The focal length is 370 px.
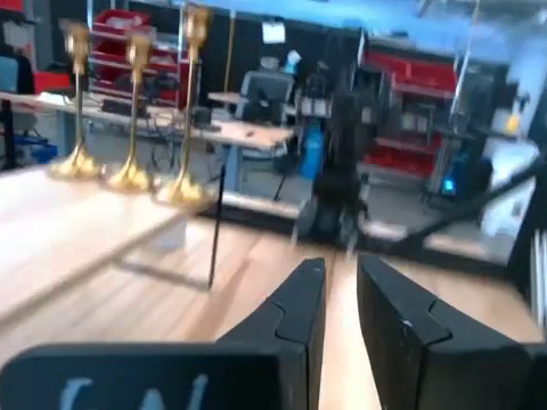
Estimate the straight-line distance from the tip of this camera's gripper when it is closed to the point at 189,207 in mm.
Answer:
309

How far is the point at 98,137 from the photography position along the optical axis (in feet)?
12.953

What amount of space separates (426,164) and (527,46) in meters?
1.540

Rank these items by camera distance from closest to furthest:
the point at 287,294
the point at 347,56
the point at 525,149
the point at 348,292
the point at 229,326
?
the point at 287,294 → the point at 229,326 → the point at 348,292 → the point at 525,149 → the point at 347,56

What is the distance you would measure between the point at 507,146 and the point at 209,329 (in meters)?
4.027

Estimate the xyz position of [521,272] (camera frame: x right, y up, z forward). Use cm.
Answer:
(45.0, -12.3, 62.4)

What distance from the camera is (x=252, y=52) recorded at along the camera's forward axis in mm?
4756

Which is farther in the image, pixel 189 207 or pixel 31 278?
pixel 189 207

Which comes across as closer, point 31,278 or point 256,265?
point 31,278

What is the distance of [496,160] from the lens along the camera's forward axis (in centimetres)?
359.6

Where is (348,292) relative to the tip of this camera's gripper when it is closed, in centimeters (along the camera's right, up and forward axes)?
(9.3, -11.2, 44.2)

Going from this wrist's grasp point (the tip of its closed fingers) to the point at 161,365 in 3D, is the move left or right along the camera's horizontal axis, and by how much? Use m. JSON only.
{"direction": "left", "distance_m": 0.031}

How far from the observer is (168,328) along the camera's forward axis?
0.429m

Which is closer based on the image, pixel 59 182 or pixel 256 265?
pixel 59 182

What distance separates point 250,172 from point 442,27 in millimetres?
2681

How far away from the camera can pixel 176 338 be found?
41.6 centimetres

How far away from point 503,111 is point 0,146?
4.338 m

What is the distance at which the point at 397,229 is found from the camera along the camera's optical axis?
820mm

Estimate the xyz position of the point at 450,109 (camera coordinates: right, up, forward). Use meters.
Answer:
(1.985, 1.066, 3.951)

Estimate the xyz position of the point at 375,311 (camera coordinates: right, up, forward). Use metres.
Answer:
(0.024, -0.025, 0.083)

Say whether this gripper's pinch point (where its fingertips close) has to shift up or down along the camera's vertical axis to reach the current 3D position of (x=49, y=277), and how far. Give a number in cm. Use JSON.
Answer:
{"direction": "down", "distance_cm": 2.5}

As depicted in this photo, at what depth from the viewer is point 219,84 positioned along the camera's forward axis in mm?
4903

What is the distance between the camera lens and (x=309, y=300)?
7.4cm

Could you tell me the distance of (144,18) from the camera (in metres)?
4.602

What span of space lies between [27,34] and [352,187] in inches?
108.18

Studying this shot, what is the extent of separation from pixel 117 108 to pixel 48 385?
93.64 inches

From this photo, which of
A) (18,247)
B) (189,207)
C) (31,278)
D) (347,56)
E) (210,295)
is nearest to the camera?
(31,278)
